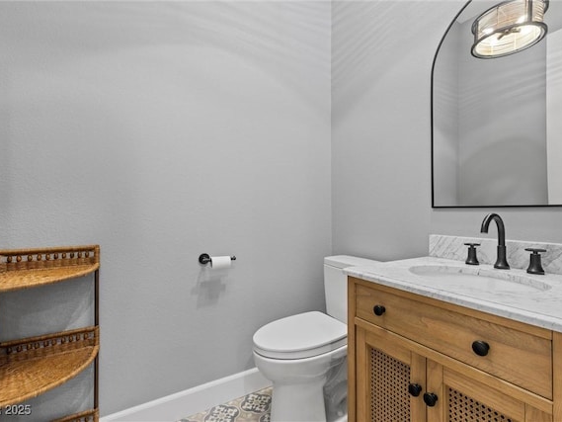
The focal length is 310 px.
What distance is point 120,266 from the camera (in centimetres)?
150

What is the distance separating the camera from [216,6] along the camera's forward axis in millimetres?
1722

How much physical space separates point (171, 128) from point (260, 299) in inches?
43.1

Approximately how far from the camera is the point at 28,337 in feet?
4.36

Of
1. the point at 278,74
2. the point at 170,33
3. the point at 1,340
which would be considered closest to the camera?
the point at 1,340

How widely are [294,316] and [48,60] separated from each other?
5.56ft

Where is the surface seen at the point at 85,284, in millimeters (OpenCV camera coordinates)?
(-886, 333, 1432)

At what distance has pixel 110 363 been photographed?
58.0 inches

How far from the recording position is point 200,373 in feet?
5.59

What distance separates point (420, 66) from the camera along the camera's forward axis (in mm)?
1571

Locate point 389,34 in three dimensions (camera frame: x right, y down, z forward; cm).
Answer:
(62, -101, 173)

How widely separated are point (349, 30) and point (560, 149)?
56.4 inches

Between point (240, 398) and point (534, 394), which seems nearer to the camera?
point (534, 394)

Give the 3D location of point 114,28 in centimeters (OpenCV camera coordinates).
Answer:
(-79, -87, 149)

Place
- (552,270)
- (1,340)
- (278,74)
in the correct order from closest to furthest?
(552,270) < (1,340) < (278,74)

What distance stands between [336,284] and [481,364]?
997mm

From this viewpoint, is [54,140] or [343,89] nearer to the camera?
[54,140]

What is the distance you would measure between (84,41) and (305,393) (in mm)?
1917

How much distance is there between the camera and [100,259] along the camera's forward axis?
146 cm

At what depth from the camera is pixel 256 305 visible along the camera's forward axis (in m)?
1.87

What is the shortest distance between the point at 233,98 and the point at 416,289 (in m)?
1.41

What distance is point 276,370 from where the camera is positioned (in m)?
1.35

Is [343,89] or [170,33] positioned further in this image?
[343,89]
